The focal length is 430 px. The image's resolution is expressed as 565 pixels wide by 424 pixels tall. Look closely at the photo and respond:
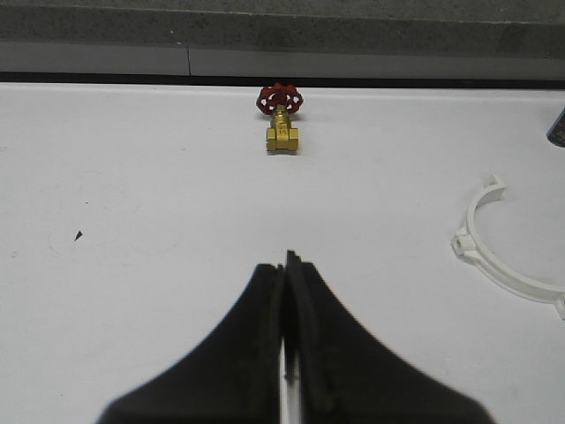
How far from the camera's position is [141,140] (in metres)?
0.473

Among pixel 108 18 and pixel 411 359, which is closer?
pixel 411 359

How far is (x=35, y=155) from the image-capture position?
1.469ft

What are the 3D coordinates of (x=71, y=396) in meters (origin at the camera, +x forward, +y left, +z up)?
(0.299, 0.145, -0.140)

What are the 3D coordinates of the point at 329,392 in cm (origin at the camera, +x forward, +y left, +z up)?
(6.3, -0.7, -2.9)

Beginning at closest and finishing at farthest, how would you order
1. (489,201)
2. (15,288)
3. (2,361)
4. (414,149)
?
(2,361) → (15,288) → (489,201) → (414,149)

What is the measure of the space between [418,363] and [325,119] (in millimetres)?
291

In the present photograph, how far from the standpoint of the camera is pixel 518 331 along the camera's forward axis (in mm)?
351

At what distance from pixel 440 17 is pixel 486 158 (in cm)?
16.9

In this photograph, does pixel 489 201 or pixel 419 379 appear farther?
pixel 489 201

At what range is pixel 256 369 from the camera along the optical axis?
7.0 cm

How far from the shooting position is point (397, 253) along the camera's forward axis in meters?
0.394

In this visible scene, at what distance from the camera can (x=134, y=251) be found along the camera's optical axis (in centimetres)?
37.9

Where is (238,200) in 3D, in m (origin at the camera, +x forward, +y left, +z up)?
(0.426, 0.044, -0.008)

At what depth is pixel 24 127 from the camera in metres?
0.474

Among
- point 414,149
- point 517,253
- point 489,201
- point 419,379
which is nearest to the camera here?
point 419,379

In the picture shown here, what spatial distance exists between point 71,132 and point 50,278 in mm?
182

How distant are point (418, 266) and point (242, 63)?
31.8 cm

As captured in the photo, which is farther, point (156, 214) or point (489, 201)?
point (489, 201)

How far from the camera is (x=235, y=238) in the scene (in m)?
0.395

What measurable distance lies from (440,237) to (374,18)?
253 millimetres

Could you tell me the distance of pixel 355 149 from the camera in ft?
1.591

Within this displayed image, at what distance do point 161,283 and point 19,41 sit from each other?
1.107 feet
